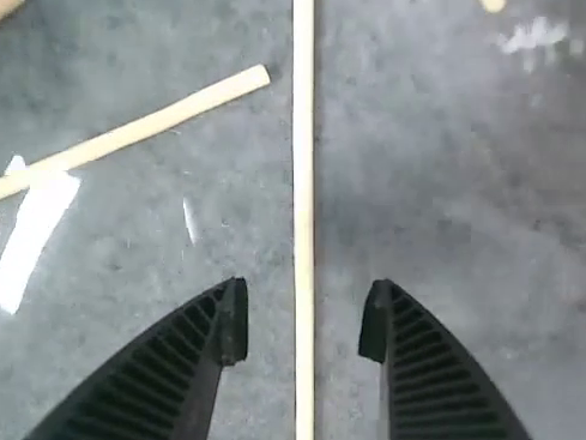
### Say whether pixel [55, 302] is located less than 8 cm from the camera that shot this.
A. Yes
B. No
B

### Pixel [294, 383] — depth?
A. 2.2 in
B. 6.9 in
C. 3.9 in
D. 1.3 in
B

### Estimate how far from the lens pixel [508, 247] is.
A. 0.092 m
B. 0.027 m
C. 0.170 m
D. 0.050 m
C

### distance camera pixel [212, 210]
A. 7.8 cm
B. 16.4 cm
B

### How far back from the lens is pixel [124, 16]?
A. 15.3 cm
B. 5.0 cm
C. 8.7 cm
A

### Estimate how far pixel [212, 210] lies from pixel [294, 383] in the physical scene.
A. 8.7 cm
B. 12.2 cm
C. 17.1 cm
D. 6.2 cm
D

